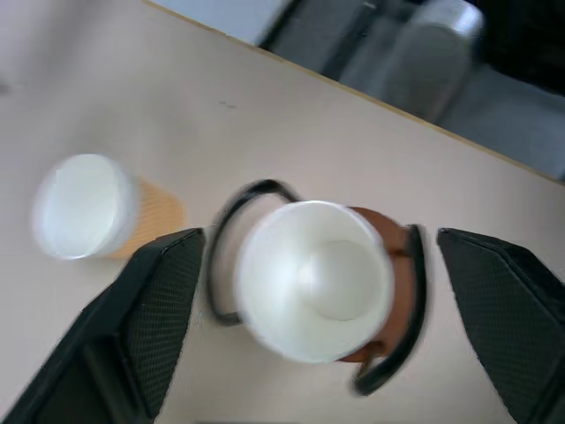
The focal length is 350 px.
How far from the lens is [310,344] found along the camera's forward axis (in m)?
0.171

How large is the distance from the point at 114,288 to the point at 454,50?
0.398 m

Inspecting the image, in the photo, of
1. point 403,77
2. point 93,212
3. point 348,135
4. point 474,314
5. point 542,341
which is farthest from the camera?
point 403,77

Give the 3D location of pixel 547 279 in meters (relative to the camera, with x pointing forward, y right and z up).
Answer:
(0.068, 0.052, -0.013)

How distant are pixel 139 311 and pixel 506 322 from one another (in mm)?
73

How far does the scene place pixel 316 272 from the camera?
0.690 feet

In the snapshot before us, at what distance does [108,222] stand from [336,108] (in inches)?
7.16

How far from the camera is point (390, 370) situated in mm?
125

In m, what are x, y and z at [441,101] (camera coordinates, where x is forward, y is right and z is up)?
(0.391, 0.180, 0.127)

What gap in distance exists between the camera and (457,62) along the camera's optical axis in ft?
1.176

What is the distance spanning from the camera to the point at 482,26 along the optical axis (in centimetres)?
35.2

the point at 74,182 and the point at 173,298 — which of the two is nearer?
the point at 173,298

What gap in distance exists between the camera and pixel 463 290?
9.0 centimetres

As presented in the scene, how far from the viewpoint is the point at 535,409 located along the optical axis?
0.064 m

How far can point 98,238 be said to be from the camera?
212 mm

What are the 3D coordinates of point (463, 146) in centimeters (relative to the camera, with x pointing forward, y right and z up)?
(24.0, 12.6, 4.7)

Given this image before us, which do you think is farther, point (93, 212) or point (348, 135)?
point (348, 135)

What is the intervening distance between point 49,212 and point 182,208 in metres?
0.093

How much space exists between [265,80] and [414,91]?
0.647 ft

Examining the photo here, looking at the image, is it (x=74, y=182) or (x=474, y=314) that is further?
(x=74, y=182)

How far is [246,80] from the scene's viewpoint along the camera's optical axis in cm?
29.6

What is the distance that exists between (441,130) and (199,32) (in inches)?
8.98

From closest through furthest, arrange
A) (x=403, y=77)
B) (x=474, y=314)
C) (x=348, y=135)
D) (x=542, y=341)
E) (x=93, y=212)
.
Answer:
(x=542, y=341) < (x=474, y=314) < (x=93, y=212) < (x=348, y=135) < (x=403, y=77)
